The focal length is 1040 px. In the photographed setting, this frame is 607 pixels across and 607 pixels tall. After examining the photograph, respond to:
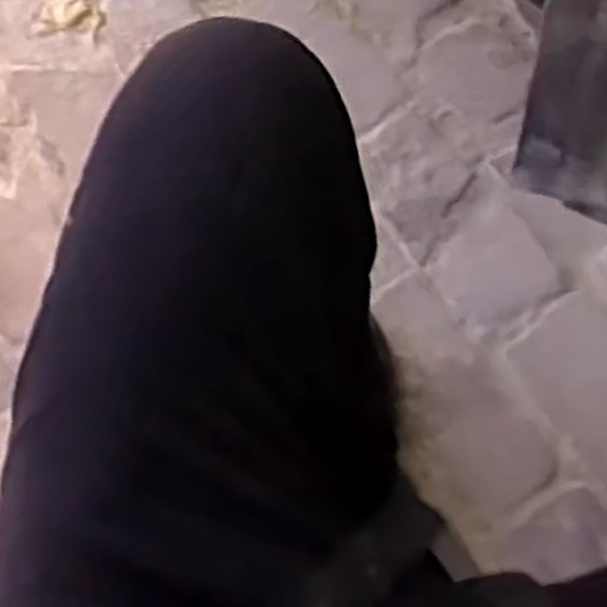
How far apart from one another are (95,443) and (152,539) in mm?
55

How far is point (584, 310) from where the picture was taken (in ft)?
3.331

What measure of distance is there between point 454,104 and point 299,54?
0.510 metres

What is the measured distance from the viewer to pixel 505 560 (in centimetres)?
94.8

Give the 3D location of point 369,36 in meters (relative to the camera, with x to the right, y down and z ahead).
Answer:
(0.074, -0.301, 1.147)

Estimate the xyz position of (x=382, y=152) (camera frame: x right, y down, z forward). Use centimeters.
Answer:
(8.4, -16.1, 110.2)

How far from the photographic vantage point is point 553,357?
1.001 meters

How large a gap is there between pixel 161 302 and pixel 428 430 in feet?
1.627

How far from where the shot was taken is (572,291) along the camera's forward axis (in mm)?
1017

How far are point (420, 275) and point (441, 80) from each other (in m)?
0.212

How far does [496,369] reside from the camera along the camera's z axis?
100.6cm

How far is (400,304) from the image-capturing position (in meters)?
1.038

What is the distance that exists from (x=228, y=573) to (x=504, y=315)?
0.576 m

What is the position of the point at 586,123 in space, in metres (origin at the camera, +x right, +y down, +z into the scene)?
(0.127, -0.080, 0.455)

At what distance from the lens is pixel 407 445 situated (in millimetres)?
989

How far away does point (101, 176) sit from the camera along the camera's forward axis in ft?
1.839

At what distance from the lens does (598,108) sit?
1.458 feet

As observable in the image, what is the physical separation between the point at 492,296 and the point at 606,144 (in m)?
0.596
